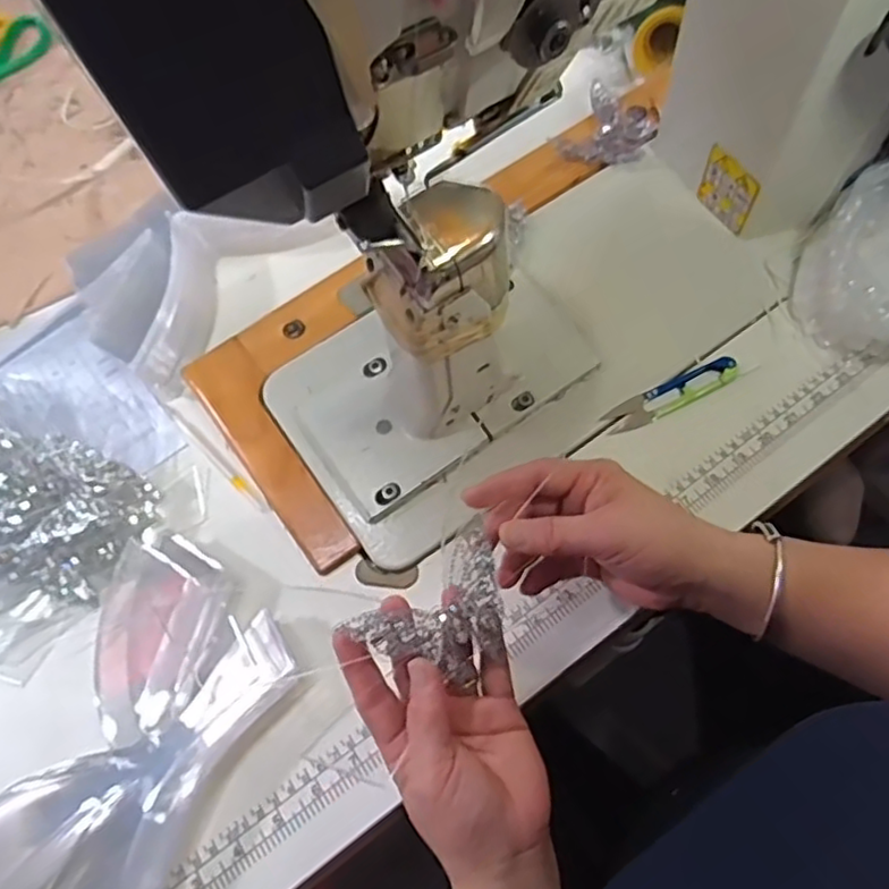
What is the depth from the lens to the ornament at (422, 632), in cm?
37.9
